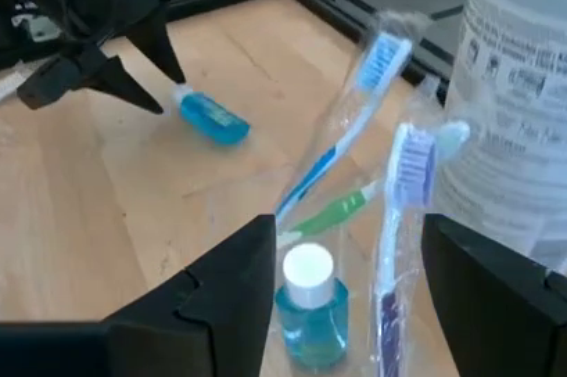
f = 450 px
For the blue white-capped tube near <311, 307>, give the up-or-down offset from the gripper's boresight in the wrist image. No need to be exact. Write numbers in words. Down: eight centimetres.
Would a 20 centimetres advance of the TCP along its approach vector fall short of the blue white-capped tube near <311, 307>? Nope.
